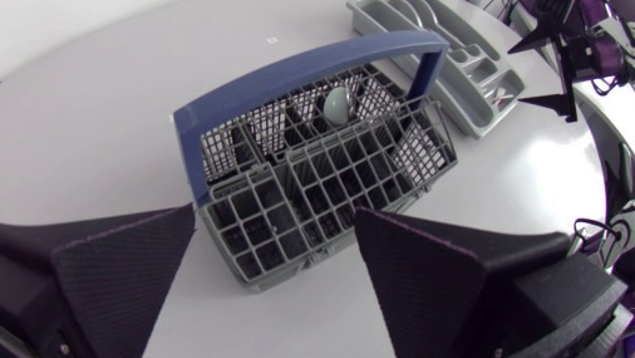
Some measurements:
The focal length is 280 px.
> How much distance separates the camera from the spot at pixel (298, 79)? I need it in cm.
13.6 cm
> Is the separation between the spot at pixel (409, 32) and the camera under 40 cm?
Yes
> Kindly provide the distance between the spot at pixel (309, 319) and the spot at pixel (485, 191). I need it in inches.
12.1 in
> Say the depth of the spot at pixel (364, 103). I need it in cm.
27.3 cm
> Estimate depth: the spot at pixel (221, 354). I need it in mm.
244 mm
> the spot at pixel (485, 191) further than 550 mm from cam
No
